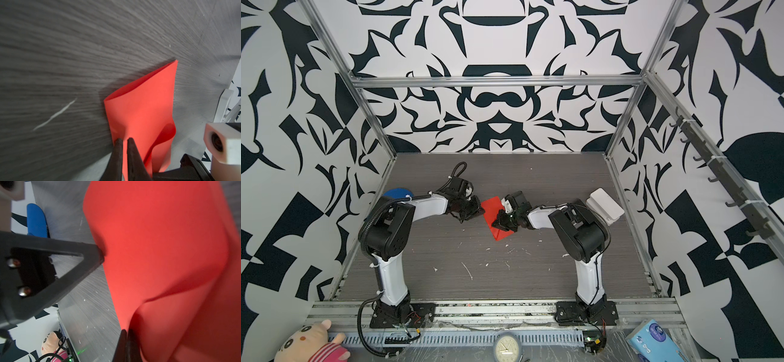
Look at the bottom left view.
The sideways and vertical offset from the gripper's axis to the paper at pixel column 163, row 245 is 1 inch right and 3 inches up.
